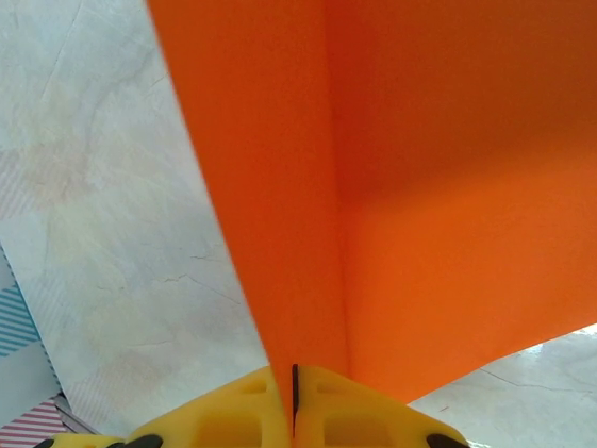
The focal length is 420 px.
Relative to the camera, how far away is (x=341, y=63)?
140 mm

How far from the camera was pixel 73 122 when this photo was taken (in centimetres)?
28.1

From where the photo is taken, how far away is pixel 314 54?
139mm

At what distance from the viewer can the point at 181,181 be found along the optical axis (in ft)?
0.750

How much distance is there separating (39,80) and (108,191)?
95 millimetres

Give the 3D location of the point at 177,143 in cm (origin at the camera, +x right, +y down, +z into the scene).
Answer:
(-6.4, -4.3, 22.0)

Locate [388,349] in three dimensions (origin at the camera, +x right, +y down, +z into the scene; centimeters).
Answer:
(3.5, 4.8, 16.1)

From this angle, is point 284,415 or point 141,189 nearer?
point 284,415

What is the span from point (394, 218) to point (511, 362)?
0.218 ft

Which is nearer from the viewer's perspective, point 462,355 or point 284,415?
point 284,415

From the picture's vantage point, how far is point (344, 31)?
0.450 feet

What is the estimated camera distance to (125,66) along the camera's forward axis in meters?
0.225

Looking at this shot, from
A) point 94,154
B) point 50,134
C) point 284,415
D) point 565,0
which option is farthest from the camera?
point 50,134

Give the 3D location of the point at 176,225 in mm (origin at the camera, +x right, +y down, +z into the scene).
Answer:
(-73, 1, 246)

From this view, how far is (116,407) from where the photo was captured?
1.399 feet

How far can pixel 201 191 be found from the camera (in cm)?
22.1

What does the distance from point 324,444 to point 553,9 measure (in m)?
0.114

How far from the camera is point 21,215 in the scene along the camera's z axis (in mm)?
409

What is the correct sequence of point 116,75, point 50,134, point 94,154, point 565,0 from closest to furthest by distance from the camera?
point 565,0 < point 116,75 < point 94,154 < point 50,134

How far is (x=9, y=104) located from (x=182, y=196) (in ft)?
0.723

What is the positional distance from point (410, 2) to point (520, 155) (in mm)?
55

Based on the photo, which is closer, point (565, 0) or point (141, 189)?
point (565, 0)

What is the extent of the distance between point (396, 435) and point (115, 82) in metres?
0.239
